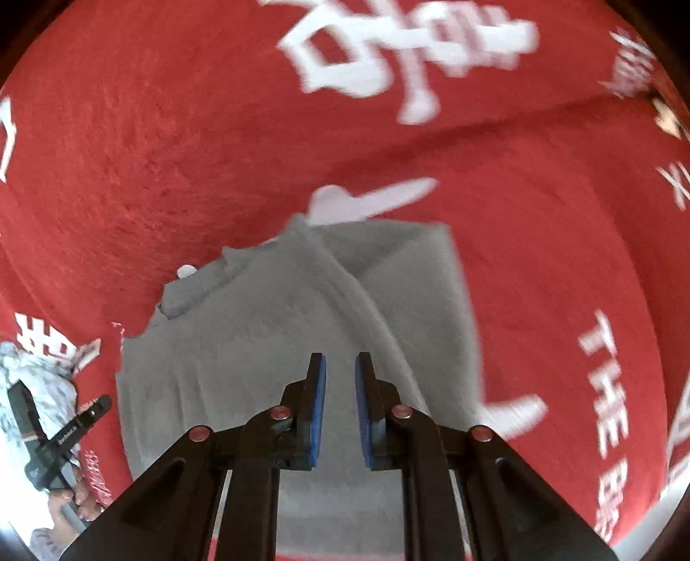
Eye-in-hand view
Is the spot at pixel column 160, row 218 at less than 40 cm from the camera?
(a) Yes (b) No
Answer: (a) Yes
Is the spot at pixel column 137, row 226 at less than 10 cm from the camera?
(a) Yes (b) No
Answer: (b) No
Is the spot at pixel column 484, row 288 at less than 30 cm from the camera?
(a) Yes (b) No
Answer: (a) Yes
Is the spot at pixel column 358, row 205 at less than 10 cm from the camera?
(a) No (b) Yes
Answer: (a) No
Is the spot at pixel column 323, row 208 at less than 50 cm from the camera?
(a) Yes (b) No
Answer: (a) Yes
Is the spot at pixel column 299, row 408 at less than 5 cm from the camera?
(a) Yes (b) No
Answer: (b) No
